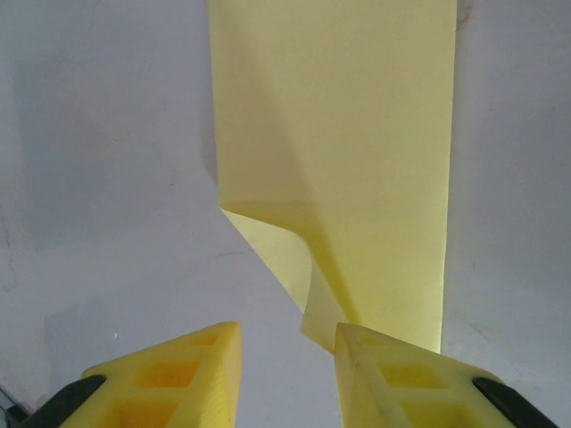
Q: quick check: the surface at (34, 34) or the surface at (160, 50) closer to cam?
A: The surface at (160, 50).
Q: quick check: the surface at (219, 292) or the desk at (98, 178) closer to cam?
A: The surface at (219, 292).
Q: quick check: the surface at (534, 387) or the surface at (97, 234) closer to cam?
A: The surface at (534, 387).
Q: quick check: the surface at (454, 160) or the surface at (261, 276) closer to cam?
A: The surface at (454, 160).
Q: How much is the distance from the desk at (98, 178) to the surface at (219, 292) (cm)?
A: Approximately 11.1 cm.
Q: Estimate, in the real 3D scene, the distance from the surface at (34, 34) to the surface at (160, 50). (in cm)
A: Approximately 12.4 cm.
